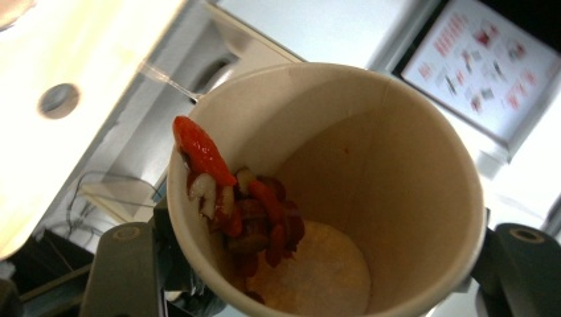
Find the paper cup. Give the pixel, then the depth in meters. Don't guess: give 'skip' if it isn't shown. <371, 164>, 0.13 m
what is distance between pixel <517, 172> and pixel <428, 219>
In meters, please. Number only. 1.67
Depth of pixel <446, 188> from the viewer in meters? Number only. 0.08
